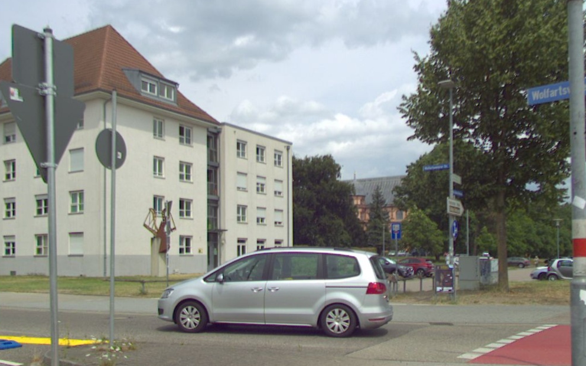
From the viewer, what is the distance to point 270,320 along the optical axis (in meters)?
10.9

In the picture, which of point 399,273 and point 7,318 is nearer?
point 399,273

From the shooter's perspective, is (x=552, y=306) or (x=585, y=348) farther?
(x=552, y=306)

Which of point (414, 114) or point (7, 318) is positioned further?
point (414, 114)

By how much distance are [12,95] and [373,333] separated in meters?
7.71

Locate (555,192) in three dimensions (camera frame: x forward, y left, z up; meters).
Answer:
(20.13, -8.75, -0.36)

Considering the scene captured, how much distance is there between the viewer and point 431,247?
5269cm

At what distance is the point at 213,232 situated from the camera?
46.5 m

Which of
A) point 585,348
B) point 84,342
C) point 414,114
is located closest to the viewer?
point 585,348

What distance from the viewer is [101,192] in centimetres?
3710

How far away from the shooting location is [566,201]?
68.3 ft

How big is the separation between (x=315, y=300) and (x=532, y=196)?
14721mm

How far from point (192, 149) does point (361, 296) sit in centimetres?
3584

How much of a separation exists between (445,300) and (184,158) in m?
28.8

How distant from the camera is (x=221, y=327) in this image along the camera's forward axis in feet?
36.1

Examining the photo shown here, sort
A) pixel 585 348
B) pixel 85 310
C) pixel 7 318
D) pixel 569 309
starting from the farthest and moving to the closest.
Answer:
pixel 85 310
pixel 569 309
pixel 7 318
pixel 585 348

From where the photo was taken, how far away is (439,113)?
871 inches

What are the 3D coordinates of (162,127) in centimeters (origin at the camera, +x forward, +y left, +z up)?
(4261, 945, 388)

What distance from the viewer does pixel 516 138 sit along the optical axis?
21036mm

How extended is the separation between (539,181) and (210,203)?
104 feet

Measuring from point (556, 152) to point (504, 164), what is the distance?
66.2 inches

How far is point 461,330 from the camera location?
39.8 feet

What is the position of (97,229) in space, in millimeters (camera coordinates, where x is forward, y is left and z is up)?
(36817, 12413, -2893)
